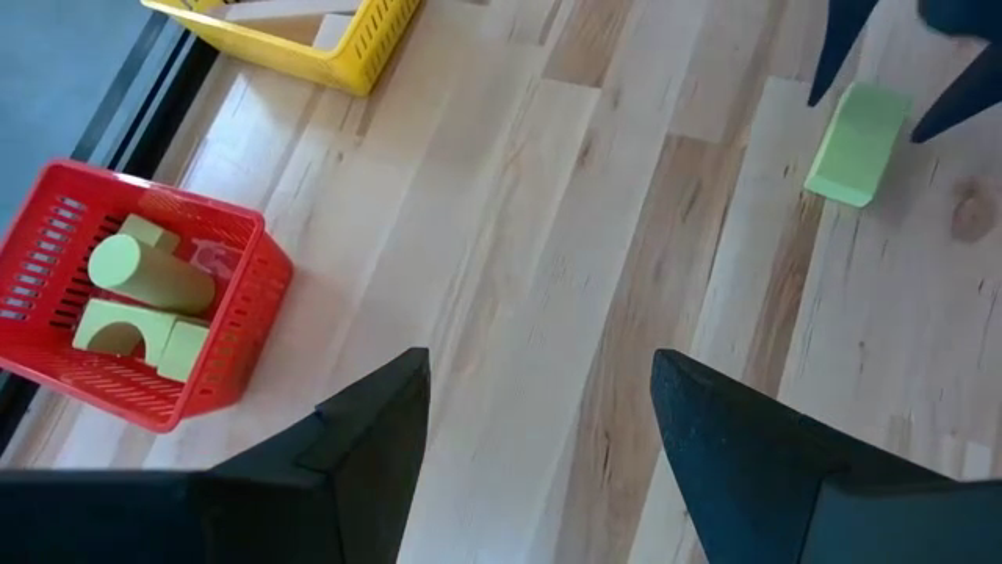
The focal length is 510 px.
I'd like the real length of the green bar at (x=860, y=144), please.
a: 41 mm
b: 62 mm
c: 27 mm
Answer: b: 62 mm
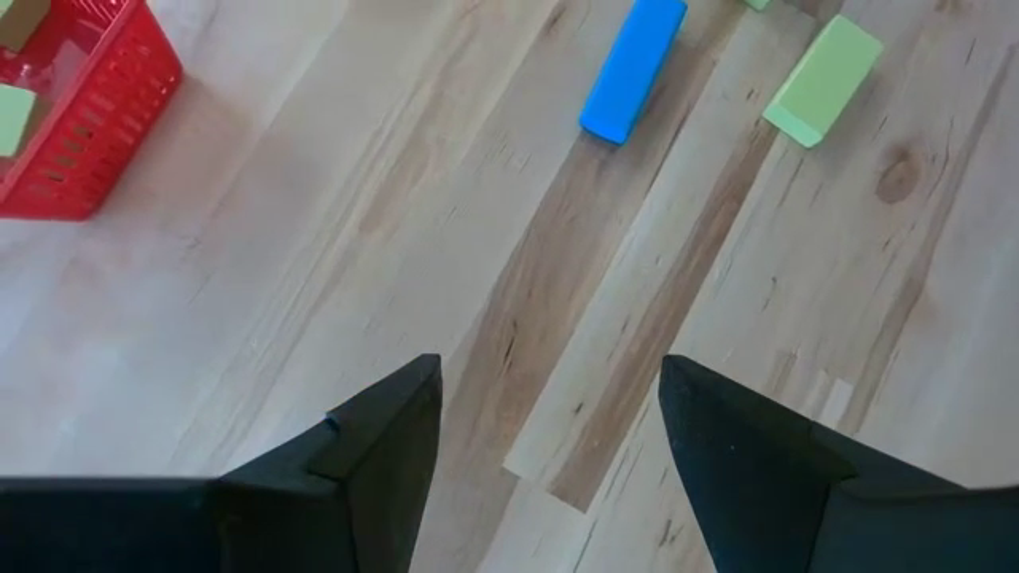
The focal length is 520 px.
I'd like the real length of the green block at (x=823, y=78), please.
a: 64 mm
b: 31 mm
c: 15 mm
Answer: a: 64 mm
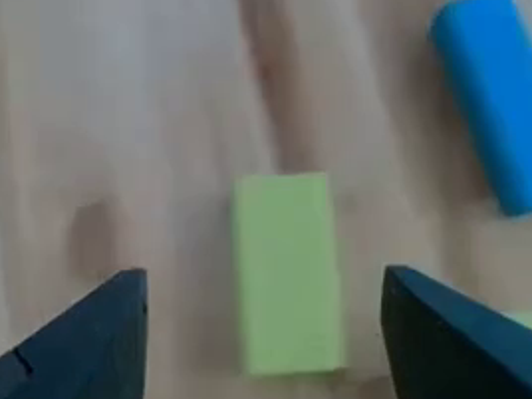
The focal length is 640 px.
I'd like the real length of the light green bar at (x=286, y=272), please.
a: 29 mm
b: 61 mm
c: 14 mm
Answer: b: 61 mm
